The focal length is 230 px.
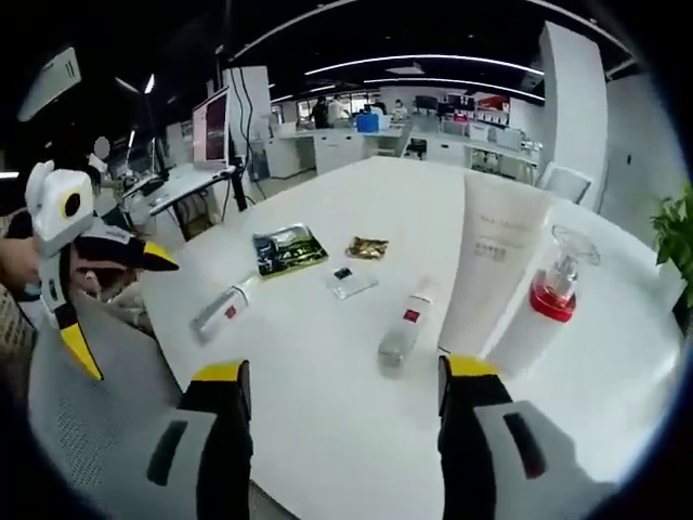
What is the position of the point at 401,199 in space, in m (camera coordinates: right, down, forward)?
(0.151, -0.159, 0.577)

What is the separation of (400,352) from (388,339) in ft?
0.062

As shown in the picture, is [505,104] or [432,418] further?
[505,104]

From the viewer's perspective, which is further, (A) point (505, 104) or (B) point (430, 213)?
(A) point (505, 104)

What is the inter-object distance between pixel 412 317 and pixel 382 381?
7.4cm

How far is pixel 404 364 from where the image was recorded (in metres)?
0.214

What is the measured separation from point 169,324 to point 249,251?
0.211m

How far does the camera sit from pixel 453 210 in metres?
0.511

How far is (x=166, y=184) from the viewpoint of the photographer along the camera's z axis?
0.589m

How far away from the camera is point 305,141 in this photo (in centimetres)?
342.4

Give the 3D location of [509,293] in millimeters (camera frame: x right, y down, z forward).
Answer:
(116, 23, 128)

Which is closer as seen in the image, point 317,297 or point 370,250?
point 317,297

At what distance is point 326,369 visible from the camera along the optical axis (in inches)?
8.56

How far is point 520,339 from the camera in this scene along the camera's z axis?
123 millimetres

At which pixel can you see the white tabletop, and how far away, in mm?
(325,433), 159 mm

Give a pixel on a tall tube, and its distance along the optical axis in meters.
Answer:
[494,265], 0.127 meters

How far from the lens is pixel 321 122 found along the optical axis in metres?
3.950

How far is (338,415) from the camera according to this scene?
0.175 metres

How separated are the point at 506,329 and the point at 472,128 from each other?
3027 mm
